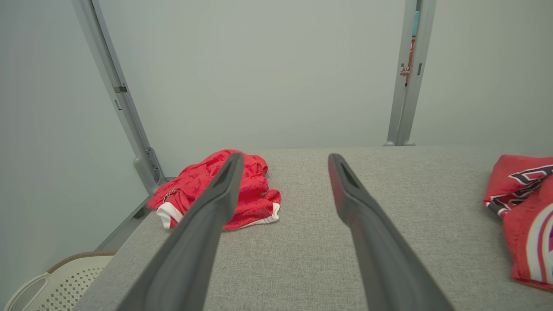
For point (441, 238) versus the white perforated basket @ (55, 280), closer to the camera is point (441, 238).
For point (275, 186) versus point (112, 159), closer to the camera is point (275, 186).
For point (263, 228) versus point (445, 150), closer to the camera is point (263, 228).
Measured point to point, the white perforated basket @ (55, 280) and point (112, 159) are 35 cm apart.
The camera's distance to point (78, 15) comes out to 57 cm.
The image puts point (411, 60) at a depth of 62 cm.
